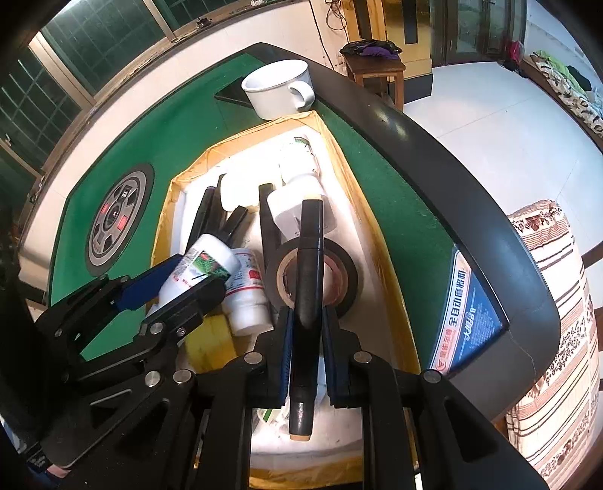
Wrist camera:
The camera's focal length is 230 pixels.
How much distance separates the camera from the black marker at pixel column 309, row 271? Give it in cm.
Answer: Approximately 12.3 centimeters
How much distance separates the camera from the tray at pixel column 377, row 234? Give it in cm.
Answer: Approximately 12.9 centimeters
How much distance separates the camera from the yellow block at pixel column 207, row 339? Give it in cm.
Answer: Approximately 14.9 centimeters
How much distance separates the camera from pixel column 158, row 170? Give it in cm.
Answer: Approximately 31.9 centimeters
How much distance separates the camera from pixel column 334, row 375? Give it in cm.
Answer: Approximately 7.4 centimeters
How much distance separates the camera from pixel column 461, row 280? Give it in cm.
Answer: Approximately 15.3 centimeters
